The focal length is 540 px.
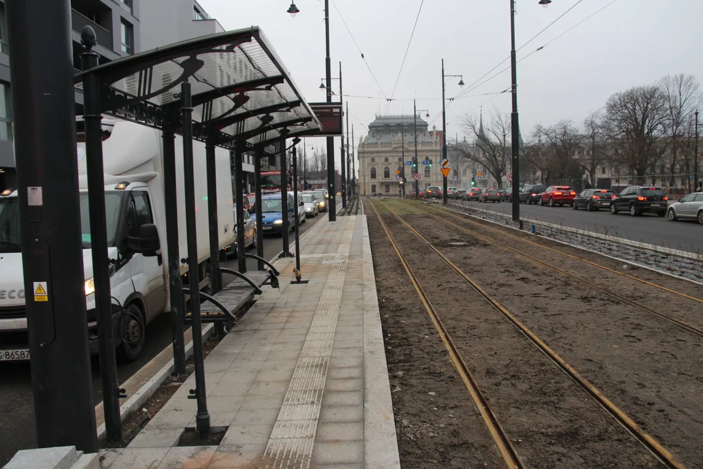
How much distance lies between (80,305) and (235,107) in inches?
147

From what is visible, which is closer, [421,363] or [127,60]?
[127,60]

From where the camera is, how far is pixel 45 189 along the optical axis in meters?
3.15

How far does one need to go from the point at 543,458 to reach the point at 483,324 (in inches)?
139

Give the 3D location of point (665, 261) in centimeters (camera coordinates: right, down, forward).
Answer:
(695, 60, 1199)

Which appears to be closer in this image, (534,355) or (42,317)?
(42,317)

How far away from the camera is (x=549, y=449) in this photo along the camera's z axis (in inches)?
153

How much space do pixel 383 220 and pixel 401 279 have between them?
17.4 m

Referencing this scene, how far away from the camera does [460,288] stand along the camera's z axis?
9695 mm

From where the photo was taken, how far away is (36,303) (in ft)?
10.5

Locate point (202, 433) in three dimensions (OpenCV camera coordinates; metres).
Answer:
(-1.09, 1.45, 3.96)

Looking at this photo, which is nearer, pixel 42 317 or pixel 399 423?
pixel 42 317

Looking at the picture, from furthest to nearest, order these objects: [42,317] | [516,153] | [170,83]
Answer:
[516,153], [170,83], [42,317]

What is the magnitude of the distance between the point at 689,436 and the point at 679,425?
176 millimetres

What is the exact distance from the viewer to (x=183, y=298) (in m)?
5.40

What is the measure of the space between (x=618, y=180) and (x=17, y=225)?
45669 mm

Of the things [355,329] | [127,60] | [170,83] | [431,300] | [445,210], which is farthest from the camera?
[445,210]

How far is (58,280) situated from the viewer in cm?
321

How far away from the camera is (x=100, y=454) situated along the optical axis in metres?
3.76

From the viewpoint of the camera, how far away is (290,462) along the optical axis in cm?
355

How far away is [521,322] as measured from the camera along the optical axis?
7238mm

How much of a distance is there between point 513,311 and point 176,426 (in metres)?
5.23

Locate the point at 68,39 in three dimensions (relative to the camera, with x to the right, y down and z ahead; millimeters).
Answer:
(-1709, -1178, 3275)
